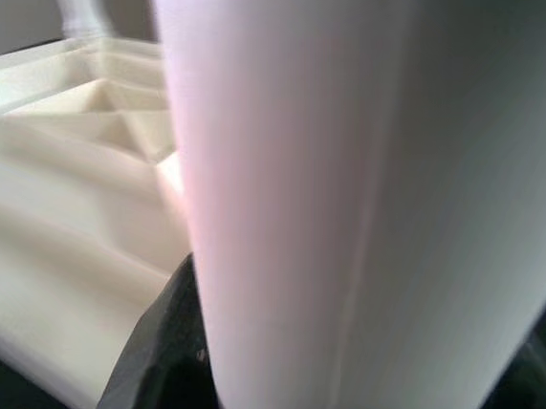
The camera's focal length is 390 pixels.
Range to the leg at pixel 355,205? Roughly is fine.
5 centimeters
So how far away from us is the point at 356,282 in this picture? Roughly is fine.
5 centimeters
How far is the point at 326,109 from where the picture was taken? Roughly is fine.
4 centimeters
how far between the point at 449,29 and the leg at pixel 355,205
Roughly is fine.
2 centimeters
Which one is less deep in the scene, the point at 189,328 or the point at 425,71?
the point at 425,71
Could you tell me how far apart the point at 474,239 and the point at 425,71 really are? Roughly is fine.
2 centimeters
